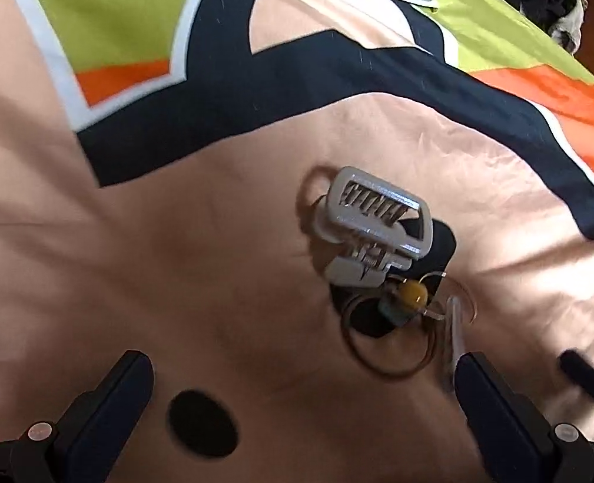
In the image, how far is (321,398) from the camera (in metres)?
0.143

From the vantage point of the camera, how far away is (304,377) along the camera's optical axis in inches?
5.84

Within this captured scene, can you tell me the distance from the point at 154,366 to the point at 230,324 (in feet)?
0.148

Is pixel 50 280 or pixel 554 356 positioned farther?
pixel 554 356

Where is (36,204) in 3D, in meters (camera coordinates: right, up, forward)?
(-0.108, 0.016, 0.121)

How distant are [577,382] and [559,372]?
0.020 m

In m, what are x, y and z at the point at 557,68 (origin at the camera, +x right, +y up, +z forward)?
(0.353, 0.240, 0.355)

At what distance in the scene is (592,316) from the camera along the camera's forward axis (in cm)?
20.4

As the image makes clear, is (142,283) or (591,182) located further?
(591,182)

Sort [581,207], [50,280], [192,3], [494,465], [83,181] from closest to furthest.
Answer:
[494,465], [50,280], [83,181], [192,3], [581,207]

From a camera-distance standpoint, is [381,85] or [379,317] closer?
[379,317]

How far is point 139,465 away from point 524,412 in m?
0.107

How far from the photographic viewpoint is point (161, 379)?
4.43 inches

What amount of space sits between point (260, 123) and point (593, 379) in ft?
0.839

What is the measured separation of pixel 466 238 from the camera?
222 mm

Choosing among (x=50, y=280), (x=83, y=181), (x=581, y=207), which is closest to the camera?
(x=50, y=280)

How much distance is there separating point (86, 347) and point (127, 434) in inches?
1.47

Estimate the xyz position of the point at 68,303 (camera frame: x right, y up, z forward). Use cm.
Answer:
(-8.3, -2.2, 11.1)

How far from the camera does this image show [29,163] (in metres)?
0.125

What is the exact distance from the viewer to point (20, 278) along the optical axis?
0.105 metres

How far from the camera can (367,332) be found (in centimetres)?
17.3

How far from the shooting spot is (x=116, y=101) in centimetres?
15.3

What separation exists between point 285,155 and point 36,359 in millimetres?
151
